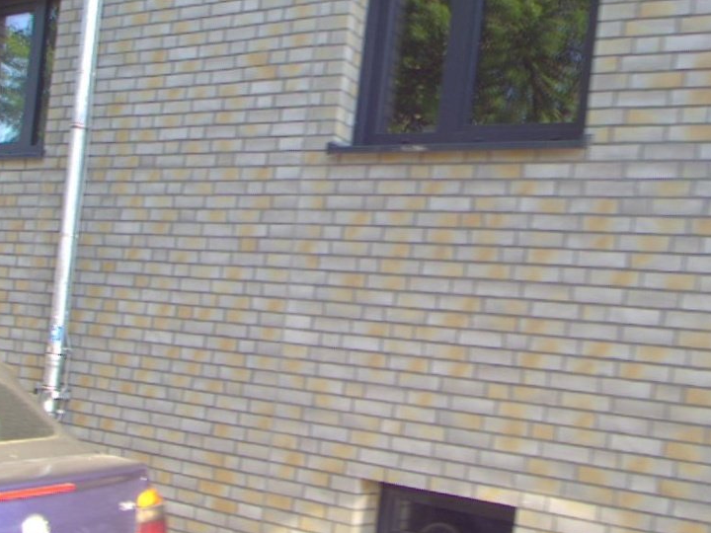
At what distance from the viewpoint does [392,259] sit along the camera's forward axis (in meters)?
5.11

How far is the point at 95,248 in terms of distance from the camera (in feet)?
20.8

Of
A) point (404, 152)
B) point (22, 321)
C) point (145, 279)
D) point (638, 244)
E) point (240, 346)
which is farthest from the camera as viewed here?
point (22, 321)

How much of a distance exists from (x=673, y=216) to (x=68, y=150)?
13.1 feet

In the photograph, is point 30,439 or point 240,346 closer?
point 30,439

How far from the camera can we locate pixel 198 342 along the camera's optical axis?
18.8ft

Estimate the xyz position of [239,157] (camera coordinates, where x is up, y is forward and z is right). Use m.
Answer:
(0.59, 5.75, -0.67)

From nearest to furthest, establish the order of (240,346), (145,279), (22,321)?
(240,346)
(145,279)
(22,321)

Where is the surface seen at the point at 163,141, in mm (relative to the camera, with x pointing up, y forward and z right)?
(725, 6134, -1180)

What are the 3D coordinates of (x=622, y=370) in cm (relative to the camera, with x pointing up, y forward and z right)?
(-46, 441, 121)

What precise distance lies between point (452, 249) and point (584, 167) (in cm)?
75

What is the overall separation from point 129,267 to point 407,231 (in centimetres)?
196

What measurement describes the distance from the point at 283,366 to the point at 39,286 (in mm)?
2136

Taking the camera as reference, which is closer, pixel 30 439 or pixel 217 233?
pixel 30 439

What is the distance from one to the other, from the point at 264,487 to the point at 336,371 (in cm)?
76

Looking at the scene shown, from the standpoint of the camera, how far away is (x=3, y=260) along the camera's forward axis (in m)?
6.82

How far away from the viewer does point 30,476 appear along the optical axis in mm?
3050

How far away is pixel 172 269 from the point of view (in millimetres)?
5951

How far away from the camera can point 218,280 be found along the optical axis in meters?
5.69

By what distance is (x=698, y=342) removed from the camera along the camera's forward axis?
14.0ft

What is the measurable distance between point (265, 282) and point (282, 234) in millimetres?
280

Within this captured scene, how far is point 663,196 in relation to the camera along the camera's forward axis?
445cm

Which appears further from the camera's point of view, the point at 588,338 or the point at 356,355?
the point at 356,355
